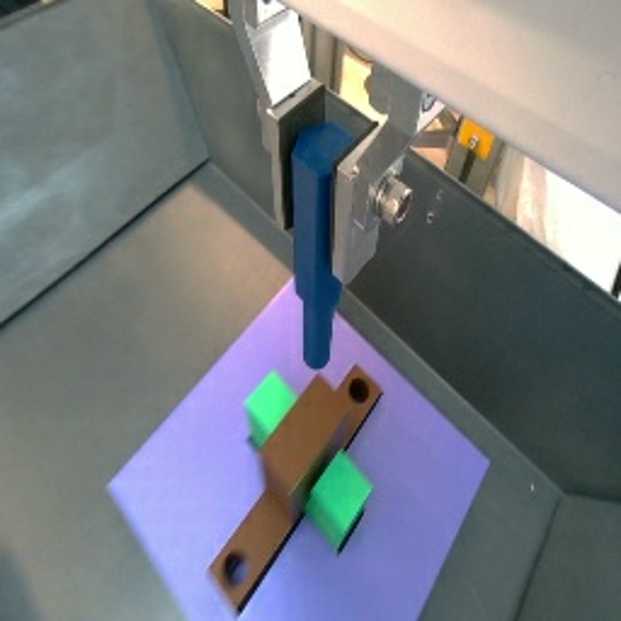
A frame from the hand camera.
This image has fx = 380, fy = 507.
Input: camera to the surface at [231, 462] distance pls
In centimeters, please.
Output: Somewhere near 32.1 centimeters.
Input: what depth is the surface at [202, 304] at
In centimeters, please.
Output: It's roughly 45.3 centimeters from the lens.
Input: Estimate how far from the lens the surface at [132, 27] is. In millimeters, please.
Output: It's 495 millimeters away.
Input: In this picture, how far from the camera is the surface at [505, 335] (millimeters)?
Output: Estimated at 359 millimeters.
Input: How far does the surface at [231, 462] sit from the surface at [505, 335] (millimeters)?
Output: 269 millimeters
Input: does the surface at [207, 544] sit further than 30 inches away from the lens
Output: No
